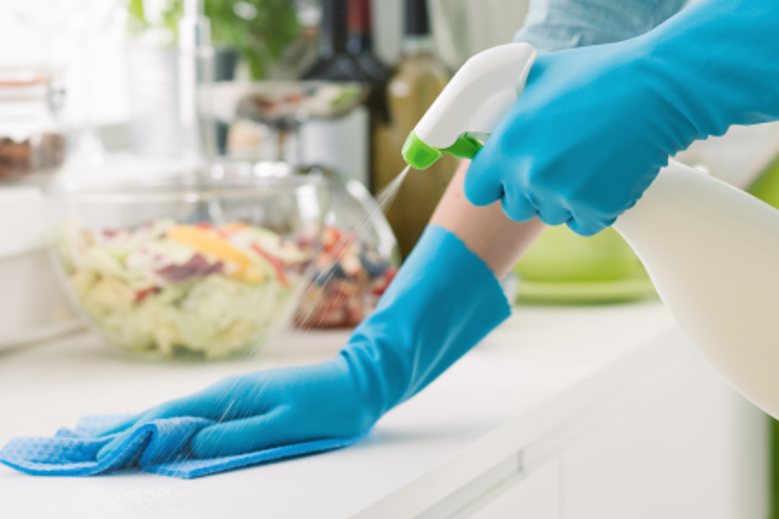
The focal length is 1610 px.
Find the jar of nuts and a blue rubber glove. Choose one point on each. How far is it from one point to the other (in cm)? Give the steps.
Jar of nuts: pixel (26, 121), depth ~ 130.1 cm
Blue rubber glove: pixel (364, 367), depth ~ 100.4 cm
Difference across the image ~ 34.1 cm
Depth difference = 130.1 - 100.4 = 29.7 cm
Straight-line distance = sqrt(difference across the image**2 + depth difference**2) = sqrt(34.1**2 + 29.7**2) = 45.2 cm
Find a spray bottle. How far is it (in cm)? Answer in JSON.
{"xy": [736, 277], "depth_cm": 87.4}
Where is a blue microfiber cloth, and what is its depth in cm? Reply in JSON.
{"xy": [139, 450], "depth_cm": 94.6}
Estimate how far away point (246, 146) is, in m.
1.606
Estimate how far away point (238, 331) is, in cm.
119.2
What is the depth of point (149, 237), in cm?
117.9
